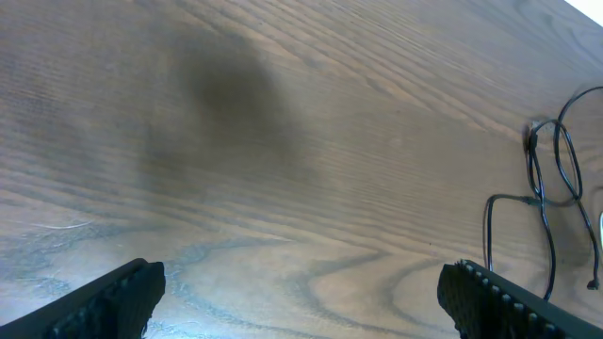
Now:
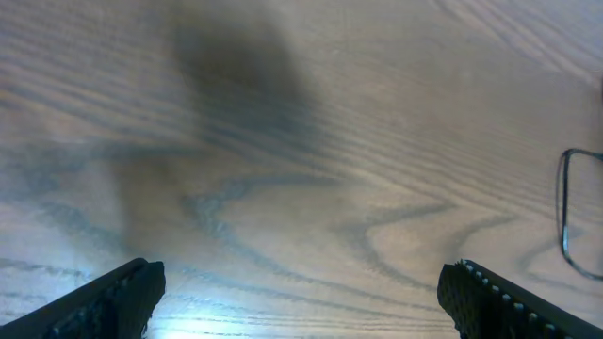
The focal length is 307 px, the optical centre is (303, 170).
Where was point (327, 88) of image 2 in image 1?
[273, 164]
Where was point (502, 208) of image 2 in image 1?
[432, 252]
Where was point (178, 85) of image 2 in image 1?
[149, 174]
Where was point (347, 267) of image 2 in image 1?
[292, 314]
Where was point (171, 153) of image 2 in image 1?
[143, 229]
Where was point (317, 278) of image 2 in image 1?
[265, 324]
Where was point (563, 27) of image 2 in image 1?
[485, 91]
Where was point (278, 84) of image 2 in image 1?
[232, 165]
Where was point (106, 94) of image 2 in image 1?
[91, 187]
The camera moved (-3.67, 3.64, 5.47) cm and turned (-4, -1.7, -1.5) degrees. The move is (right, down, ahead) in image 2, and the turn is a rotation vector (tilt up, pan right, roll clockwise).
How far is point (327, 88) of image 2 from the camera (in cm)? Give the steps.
In image 1: (273, 164)
Lens distortion: small
Corrected for the turn = (273, 164) rotated by (4, 1.7, 1.5) degrees = (283, 142)
Disparity in y = 142 - 88 = 54 px
Pixels from centre = 142 - 170 = -28 px
Depth = (focal length · move down - pixels from centre · move ahead) / disparity = (307 · 3.64 - (-28) · 5.47) / 54 = (1117.48 - (-153.16)) / 54 = 1270.64 / 54 = 23.5 cm
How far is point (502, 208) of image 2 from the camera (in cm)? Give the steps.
In image 1: (432, 252)
Lens distortion: small
Corrected for the turn = (432, 252) rotated by (4, 1.7, 1.5) degrees = (439, 234)
Disparity in x = 439 - 502 = -63 px
Pixels from centre = 439 - 303 = 136 px
Depth = (focal length · move right - pixels from centre · move ahead) / disparity = (307 · (-3.67) - 136 · 5.47) / (-63) = (-1126.69 - 743.92) / (-63) = -1870.61 / (-63) = 29.7 cm
